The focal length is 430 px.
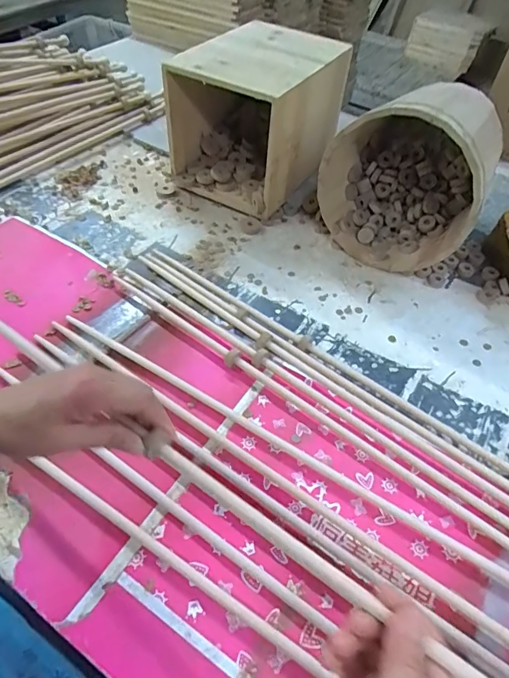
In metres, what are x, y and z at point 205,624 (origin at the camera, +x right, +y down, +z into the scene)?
(-0.042, 0.249, 0.372)

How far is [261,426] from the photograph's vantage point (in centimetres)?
49.7

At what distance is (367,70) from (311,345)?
7.424 ft

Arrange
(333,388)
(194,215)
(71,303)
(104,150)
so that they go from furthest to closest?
(104,150)
(194,215)
(71,303)
(333,388)

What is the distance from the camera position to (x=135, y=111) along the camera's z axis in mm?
902

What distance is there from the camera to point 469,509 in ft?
1.459

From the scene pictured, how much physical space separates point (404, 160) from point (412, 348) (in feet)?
1.054

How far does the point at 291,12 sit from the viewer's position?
127.8cm

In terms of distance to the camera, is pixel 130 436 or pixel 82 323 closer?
pixel 130 436

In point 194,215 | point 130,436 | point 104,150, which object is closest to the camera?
point 130,436

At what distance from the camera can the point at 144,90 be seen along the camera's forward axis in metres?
0.921

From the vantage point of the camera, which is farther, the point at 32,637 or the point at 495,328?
the point at 495,328

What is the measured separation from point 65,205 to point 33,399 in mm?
543

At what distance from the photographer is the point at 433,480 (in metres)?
0.463

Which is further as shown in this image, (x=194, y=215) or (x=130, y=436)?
(x=194, y=215)

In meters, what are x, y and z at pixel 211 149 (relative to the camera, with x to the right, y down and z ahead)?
(-0.080, -0.352, 0.793)

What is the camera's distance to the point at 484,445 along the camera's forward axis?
0.494m

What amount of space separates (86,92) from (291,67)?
47.5cm

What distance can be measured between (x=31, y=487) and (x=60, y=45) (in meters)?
0.938

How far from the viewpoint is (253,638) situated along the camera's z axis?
0.367 meters

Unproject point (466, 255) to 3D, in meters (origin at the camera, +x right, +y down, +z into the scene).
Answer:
(0.348, -0.138, 0.702)

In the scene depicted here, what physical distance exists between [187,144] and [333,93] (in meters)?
0.264

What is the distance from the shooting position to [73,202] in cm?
75.0
